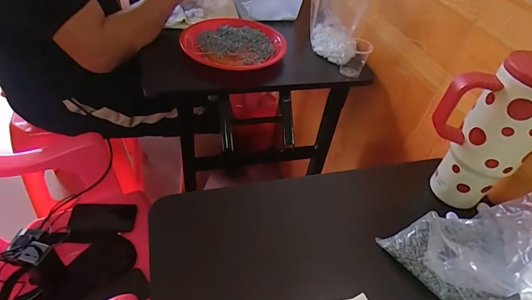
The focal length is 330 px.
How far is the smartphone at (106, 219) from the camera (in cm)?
91.4
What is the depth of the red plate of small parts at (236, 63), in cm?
78.0
